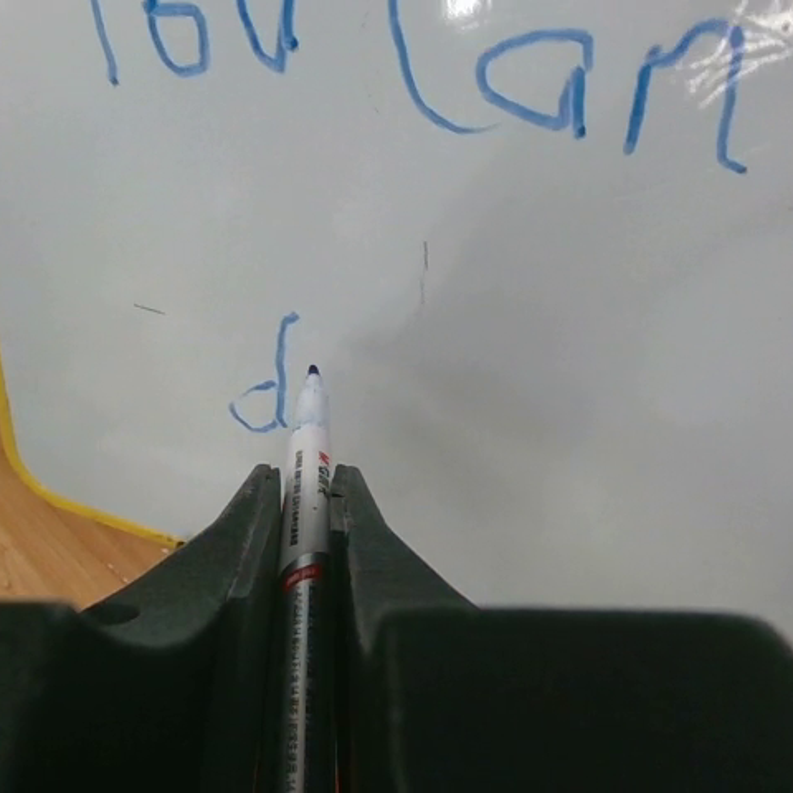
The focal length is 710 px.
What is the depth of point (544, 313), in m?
0.19
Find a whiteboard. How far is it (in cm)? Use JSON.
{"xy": [635, 235], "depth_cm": 17.0}
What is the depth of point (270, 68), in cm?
17.9
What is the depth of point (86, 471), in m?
0.28
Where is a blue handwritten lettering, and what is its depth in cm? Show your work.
Location: (565, 116)
Edges: (477, 73), (584, 84)
Apparent size = sqrt((584 - 477)^2 + (84 - 73)^2) = 108 px
Physical size ≈ 2.4 cm
Depth = focal length * physical size / apparent size = 710 * 2.4 / 108 = 15.8 cm
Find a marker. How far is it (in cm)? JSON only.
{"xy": [303, 727], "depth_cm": 8.8}
